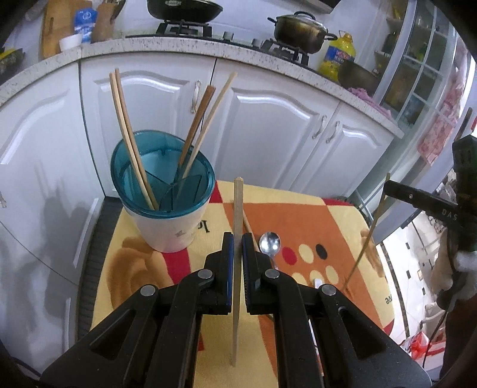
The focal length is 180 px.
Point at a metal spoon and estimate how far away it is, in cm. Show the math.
Location: (269, 243)
Opposite edges: (259, 248), (279, 251)
Size in the image = √((279 - 259)² + (251 - 248)²) = 20 px
Real size ≈ 3.4 cm
Distance from the camera = focal length × real size / size in the image = 180 × 3.4 / 20 = 30.6 cm
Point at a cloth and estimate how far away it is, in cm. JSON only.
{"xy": [313, 215], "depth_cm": 38.8}
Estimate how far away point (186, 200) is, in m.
0.242
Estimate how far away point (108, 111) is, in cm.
45.9
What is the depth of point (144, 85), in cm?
42.5
